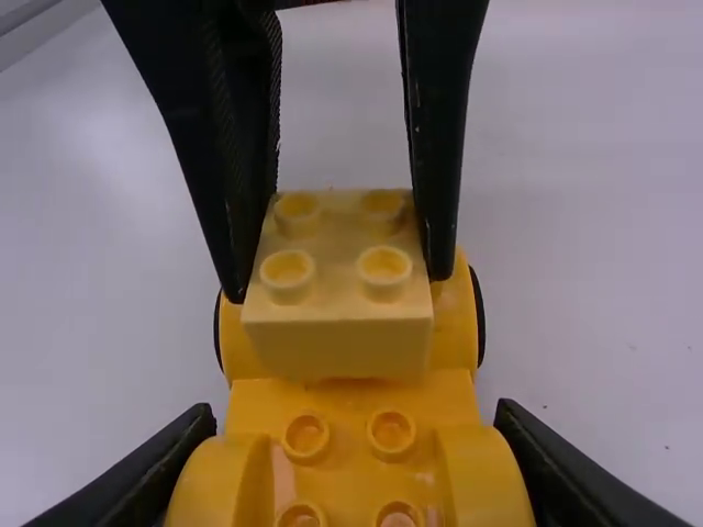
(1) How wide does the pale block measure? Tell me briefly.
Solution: 0.033 m, roughly.
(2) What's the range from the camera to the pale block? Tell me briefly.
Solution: Roughly 0.082 m from the viewpoint.
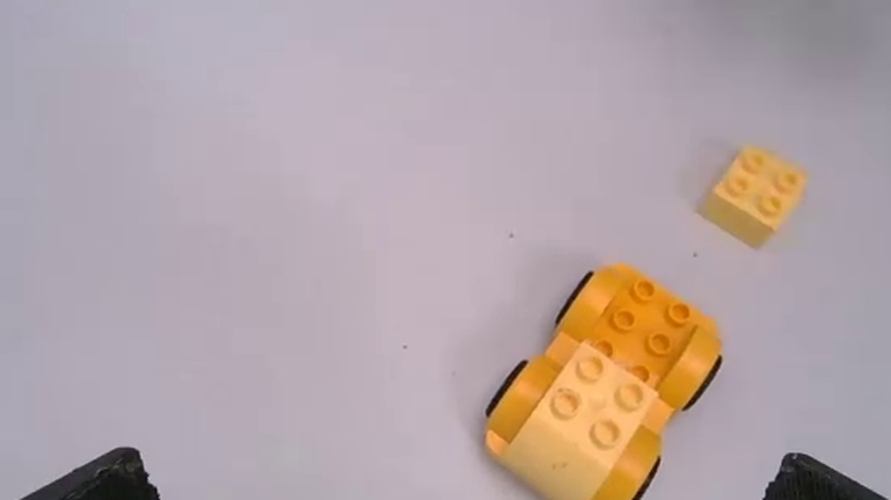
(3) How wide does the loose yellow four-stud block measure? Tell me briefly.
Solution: 0.033 m, roughly.
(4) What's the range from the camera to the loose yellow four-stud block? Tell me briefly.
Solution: Roughly 0.282 m from the viewpoint.
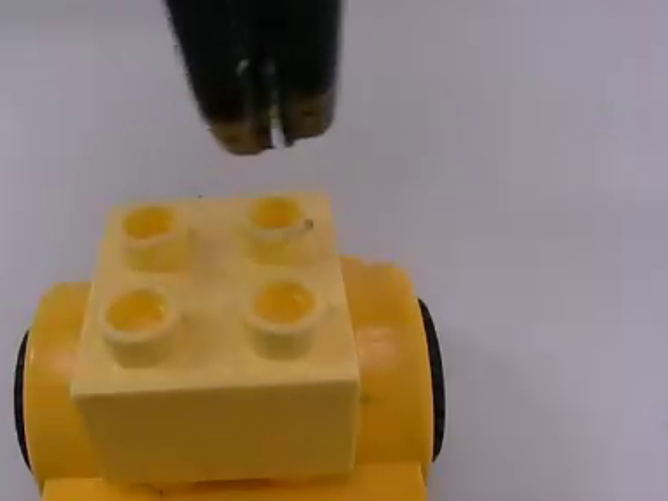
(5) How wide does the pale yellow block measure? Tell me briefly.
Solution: 0.033 m, roughly.
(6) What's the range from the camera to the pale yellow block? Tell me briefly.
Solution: Roughly 0.082 m from the viewpoint.
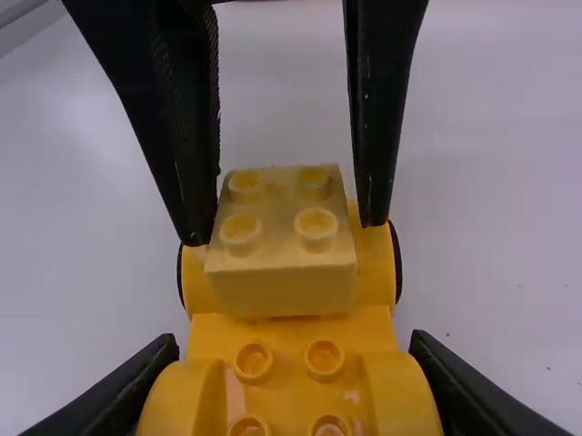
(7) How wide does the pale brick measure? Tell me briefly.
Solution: 0.032 m, roughly.
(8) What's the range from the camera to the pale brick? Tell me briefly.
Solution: Roughly 0.079 m from the viewpoint.
